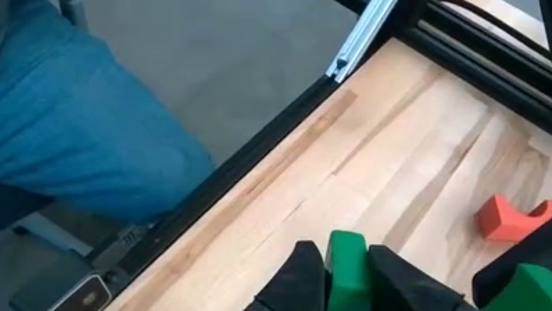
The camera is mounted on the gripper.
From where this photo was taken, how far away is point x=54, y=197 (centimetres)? Depth: 78.6 centimetres.
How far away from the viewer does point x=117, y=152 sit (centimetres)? It's about 67.6 centimetres away.
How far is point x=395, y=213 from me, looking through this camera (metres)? Depth: 0.382 metres.
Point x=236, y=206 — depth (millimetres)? It's 369 millimetres away.
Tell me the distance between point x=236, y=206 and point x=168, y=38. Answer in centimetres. I'd say 136.3 centimetres.
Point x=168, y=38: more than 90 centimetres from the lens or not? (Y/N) Y
